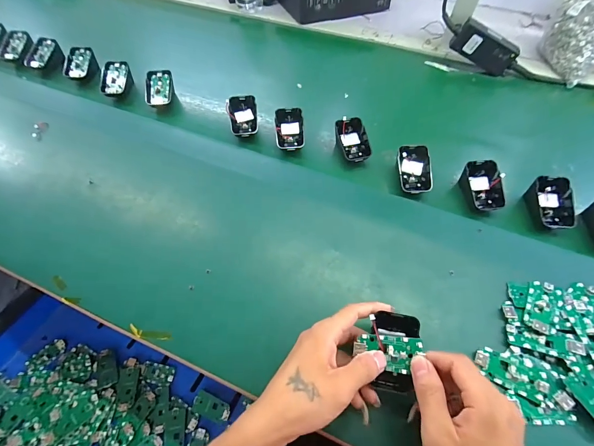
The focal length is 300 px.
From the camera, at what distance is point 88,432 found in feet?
1.54

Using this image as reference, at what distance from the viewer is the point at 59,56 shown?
601mm

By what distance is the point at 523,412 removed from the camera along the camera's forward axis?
29.1cm

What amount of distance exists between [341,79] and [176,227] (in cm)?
64.9

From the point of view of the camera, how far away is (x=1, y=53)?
60.0cm

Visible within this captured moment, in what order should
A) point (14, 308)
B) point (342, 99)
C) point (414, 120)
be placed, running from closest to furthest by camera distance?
point (14, 308) < point (414, 120) < point (342, 99)

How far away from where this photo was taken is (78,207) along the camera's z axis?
417 mm

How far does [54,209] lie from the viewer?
0.42 metres

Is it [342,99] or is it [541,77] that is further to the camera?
[342,99]

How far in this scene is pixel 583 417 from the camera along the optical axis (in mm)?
284

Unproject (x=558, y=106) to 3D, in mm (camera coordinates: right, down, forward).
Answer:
(525, -233, 602)

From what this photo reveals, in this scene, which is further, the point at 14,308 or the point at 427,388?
the point at 14,308

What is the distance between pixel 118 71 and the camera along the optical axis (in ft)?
1.80

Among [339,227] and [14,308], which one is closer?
[339,227]

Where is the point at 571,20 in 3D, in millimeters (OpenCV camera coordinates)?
(503, -371, 550)

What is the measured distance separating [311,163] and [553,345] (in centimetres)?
36.1

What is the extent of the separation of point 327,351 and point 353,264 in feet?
0.45

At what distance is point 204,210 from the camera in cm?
42.3

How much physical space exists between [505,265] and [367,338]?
221 millimetres

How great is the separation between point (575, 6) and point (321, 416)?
2.598ft

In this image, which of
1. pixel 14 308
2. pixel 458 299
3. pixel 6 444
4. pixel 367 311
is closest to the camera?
pixel 367 311

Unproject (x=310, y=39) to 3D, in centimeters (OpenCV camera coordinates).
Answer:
(3.7, -48.8, 79.8)

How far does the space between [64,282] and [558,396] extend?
1.802 feet
